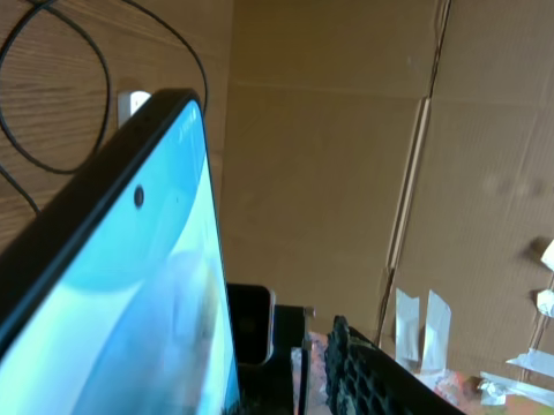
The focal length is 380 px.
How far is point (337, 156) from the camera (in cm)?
85.1
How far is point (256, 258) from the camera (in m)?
0.982
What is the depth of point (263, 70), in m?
0.872
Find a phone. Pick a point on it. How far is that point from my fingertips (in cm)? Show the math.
Where the fingertips would meet: pixel (234, 340), depth: about 9.5 cm
Phone: pixel (252, 299), depth: about 20.5 cm
Forward = object depth - fingertip depth = 20.5 - 9.5 = 11.0 cm
Right of the fingertips: about 0.8 cm
Down from the fingertips: about 1.6 cm
Distance = sqrt(forward^2 + right^2 + down^2) = sqrt(11.0^2 + 0.8^2 + 1.6^2) = 11.1 cm
